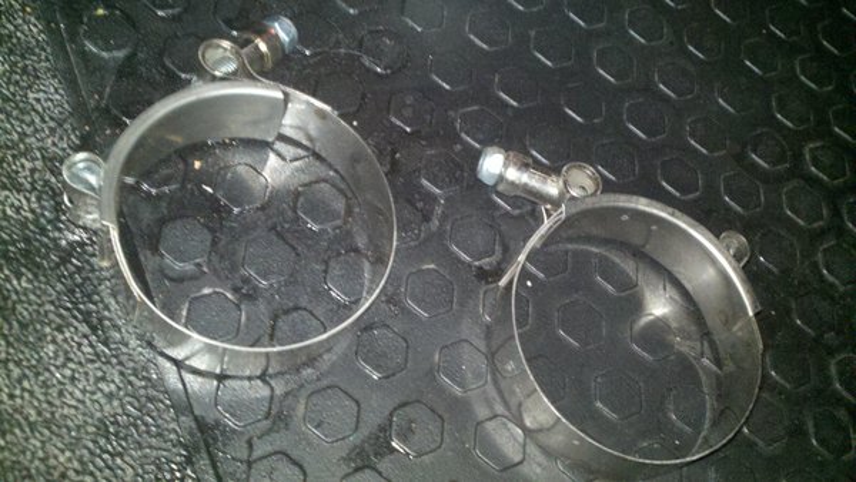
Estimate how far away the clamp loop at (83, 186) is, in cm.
24.9
